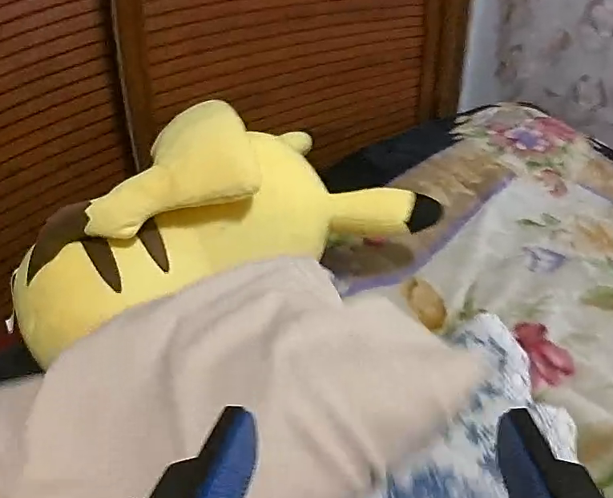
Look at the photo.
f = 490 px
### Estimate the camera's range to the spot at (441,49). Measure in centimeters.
105.7

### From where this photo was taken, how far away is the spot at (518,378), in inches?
19.8

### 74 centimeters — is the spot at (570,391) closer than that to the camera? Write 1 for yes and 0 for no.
1

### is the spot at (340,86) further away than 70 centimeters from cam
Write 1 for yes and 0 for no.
1

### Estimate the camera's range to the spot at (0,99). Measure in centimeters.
54.8

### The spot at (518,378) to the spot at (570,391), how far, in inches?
3.4

